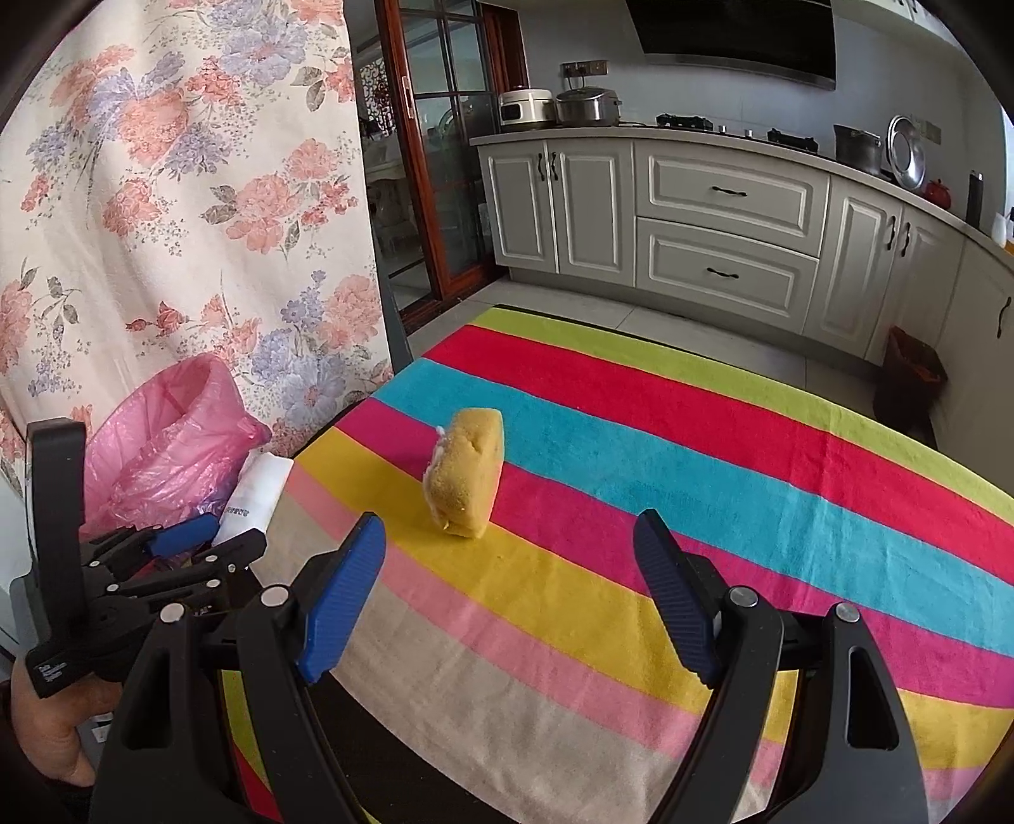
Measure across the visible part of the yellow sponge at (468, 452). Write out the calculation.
Real size ≈ 7.1 cm
Edges: (448, 531), (479, 409)
Apparent size = √((479 - 448)² + (531 - 409)²) = 126 px
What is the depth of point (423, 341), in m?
1.689
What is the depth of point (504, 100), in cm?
141.5
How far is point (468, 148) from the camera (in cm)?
173.6
